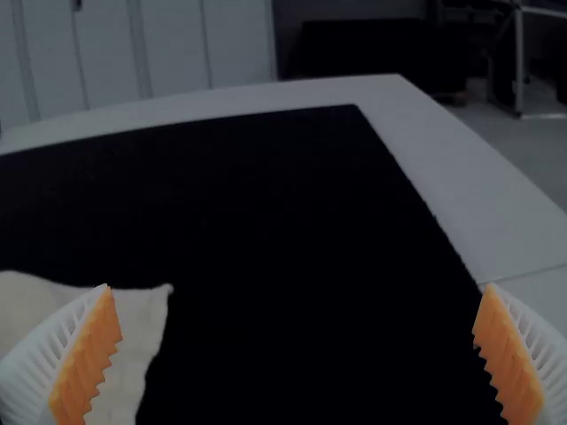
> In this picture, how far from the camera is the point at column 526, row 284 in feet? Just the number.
1.3
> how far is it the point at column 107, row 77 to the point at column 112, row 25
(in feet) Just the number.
1.4
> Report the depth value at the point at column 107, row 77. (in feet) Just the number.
11.1
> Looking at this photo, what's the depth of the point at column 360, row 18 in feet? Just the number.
12.7
